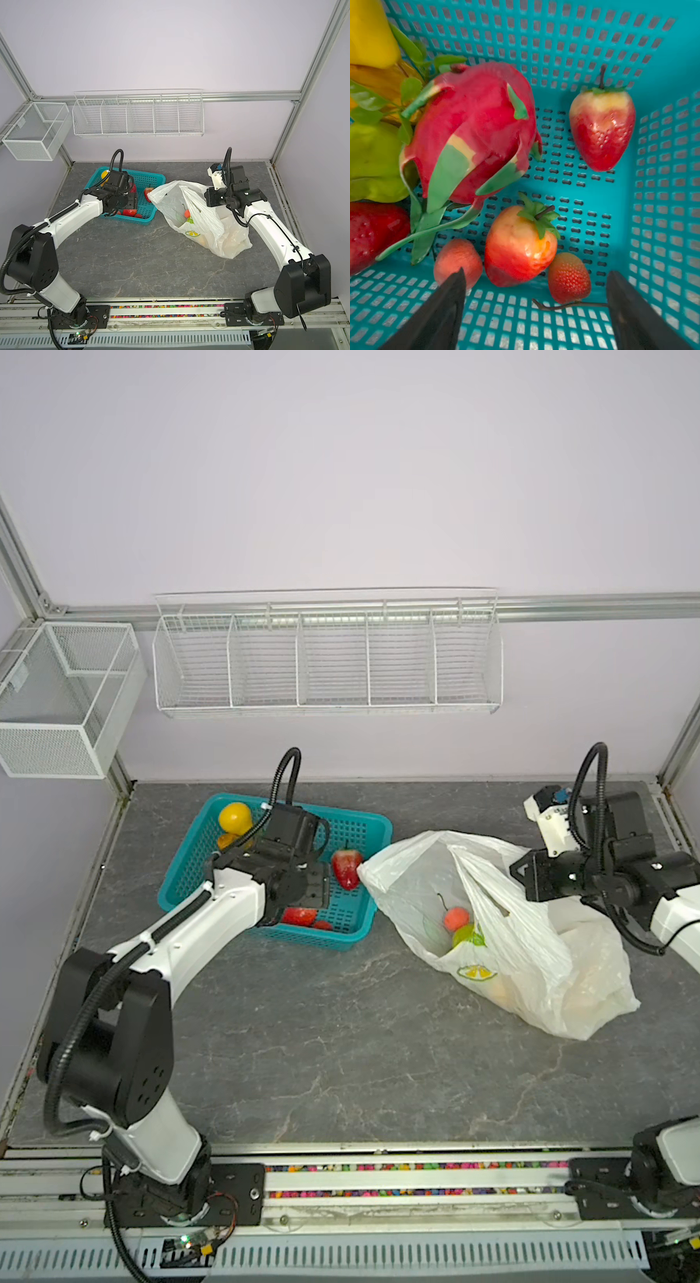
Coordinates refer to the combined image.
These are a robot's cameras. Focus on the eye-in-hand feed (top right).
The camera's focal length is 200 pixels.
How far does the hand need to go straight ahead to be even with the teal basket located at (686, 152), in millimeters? 80 mm
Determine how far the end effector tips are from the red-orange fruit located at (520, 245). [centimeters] 6.8 cm
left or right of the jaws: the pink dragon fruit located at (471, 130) Left
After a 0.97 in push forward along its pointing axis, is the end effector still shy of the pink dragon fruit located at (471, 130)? Yes
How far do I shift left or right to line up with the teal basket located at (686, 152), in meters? Right by 0.122 m
